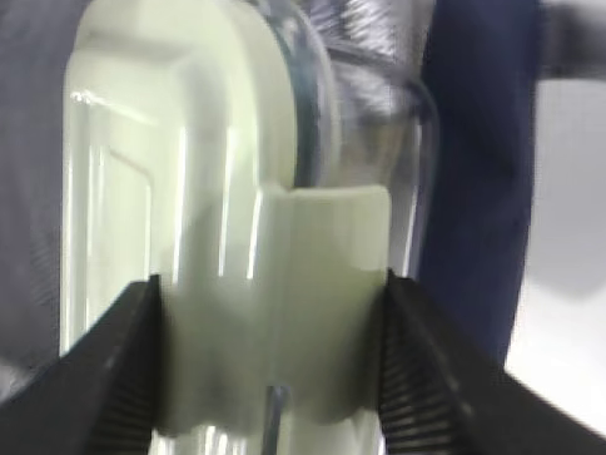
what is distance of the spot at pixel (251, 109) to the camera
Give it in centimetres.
Approximately 9.1 centimeters

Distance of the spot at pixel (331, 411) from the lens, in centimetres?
Approximately 10.2 centimeters

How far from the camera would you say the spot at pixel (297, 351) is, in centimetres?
Approximately 9.7 centimeters

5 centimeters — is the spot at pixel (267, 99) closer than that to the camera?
No

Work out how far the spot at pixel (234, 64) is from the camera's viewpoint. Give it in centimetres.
Approximately 9.4 centimeters

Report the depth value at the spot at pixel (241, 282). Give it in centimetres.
Approximately 9.5 centimeters

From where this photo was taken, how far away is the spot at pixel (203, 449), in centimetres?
Approximately 10.6 centimeters

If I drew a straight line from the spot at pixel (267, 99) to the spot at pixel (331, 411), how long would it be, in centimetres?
Approximately 5.1 centimeters

